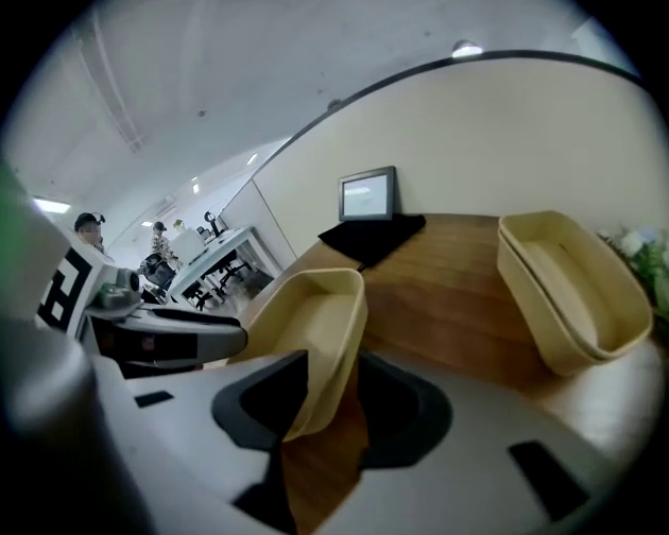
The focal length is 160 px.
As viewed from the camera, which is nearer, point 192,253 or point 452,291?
point 452,291

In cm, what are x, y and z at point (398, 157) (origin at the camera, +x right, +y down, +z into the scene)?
(12.3, -21.2, 26.3)

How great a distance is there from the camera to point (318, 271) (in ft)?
0.56

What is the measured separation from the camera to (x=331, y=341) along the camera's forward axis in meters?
0.14

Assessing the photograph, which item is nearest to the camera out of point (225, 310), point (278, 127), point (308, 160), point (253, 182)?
point (308, 160)

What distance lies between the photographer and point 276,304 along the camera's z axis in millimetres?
165

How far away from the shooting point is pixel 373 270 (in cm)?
23.0

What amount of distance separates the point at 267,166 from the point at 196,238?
1169 millimetres

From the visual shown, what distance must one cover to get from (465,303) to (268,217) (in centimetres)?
92.6

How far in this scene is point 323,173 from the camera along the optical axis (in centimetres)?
40.8

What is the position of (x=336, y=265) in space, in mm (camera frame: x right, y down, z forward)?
(3, -3, 273)

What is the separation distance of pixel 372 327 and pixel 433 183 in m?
0.28

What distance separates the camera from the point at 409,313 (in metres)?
0.15

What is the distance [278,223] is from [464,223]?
78.3cm

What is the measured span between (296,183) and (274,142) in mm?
4409

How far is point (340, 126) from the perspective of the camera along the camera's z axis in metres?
0.29

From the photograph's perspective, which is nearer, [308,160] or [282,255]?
[308,160]

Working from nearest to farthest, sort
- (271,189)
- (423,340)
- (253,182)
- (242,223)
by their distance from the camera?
(423,340) → (271,189) → (253,182) → (242,223)

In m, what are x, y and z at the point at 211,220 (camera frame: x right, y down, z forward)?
(-1.863, -0.728, 2.051)

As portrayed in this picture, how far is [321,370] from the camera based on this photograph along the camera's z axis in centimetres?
12.9

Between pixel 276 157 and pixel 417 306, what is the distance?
1.993 ft

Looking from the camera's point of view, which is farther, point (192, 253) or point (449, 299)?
point (192, 253)

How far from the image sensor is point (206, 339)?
0.10 metres
